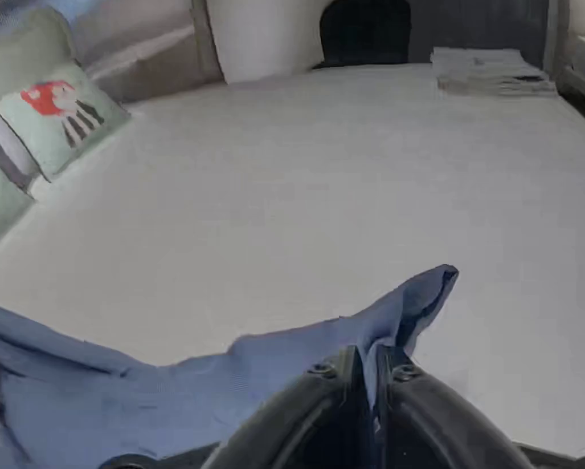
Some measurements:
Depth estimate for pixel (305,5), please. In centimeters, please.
About 206.9 centimeters
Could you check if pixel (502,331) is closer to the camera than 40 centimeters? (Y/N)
Y
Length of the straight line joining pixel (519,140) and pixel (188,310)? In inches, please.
About 22.2 inches
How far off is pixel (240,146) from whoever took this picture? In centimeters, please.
About 63.7 centimeters
